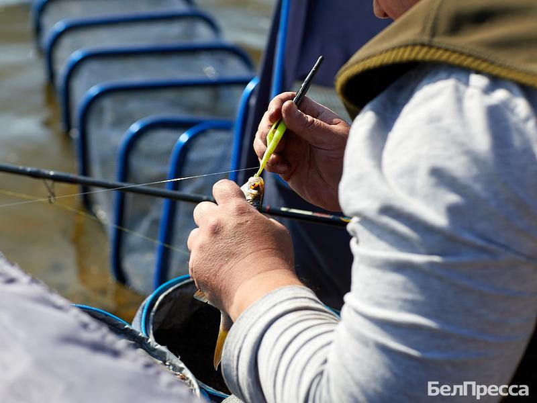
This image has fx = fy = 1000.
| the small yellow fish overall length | 0.21 meters |
